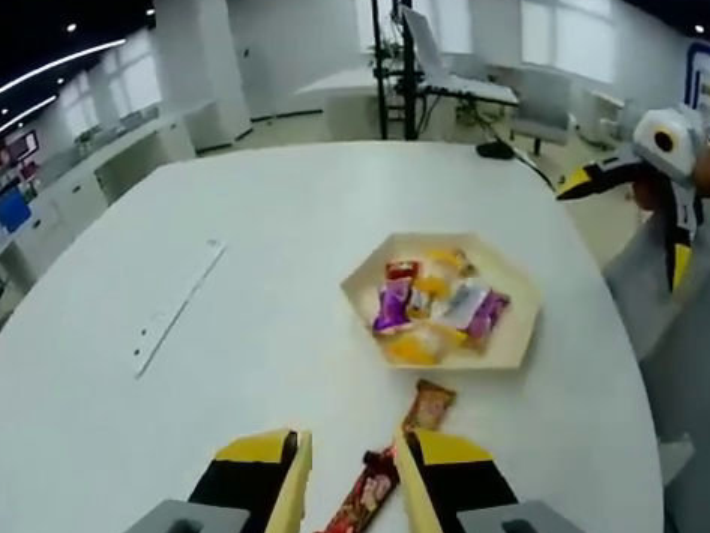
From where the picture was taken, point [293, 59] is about 376.2 centimeters away.
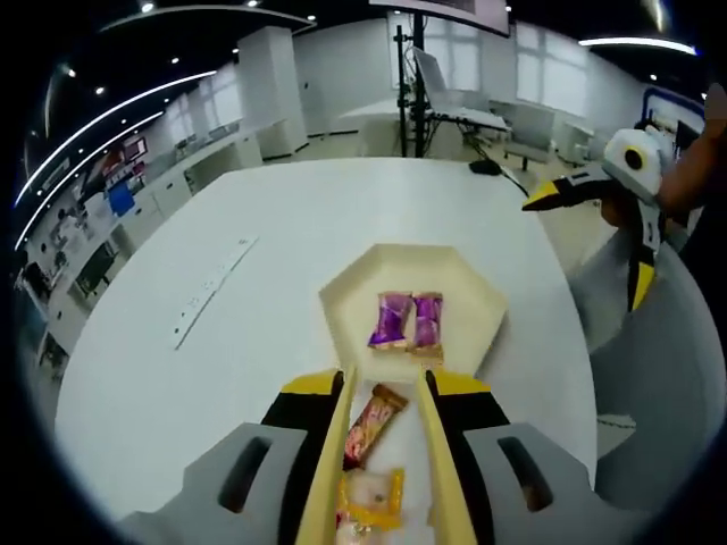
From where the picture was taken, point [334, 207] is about 50.6 centimeters away.
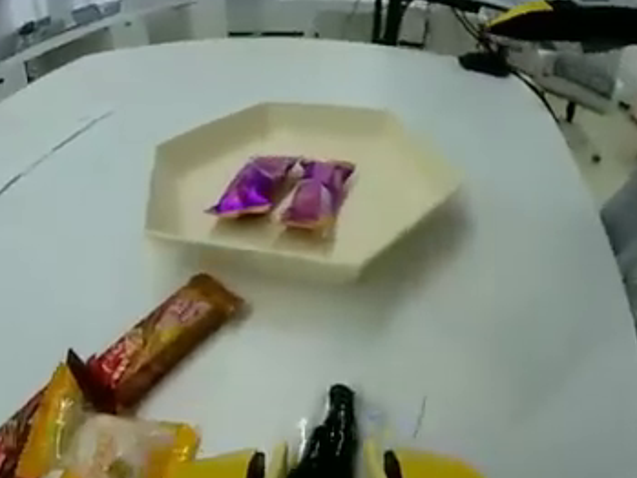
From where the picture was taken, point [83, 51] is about 233.8 centimeters away.
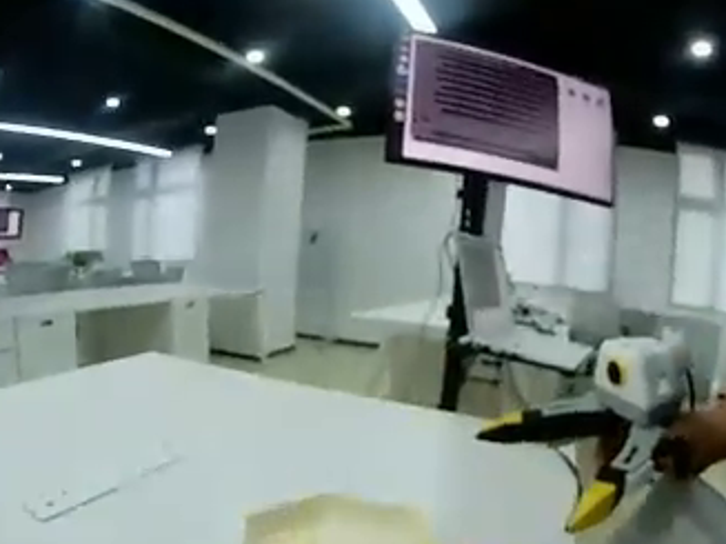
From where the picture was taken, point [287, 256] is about 481.3 centimeters away.
